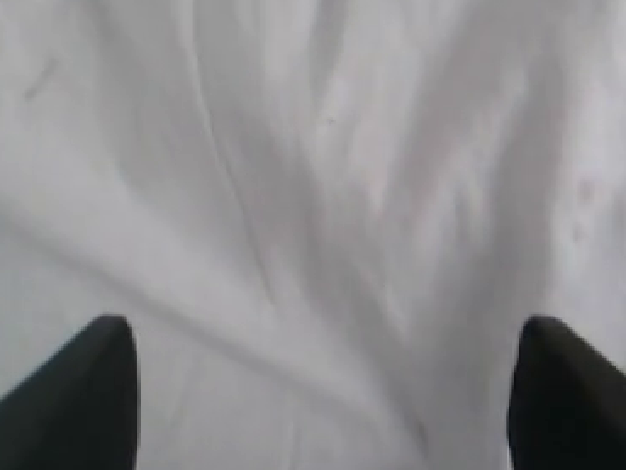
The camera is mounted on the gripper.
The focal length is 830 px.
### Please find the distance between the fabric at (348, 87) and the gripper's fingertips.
The gap is 0.113 m.

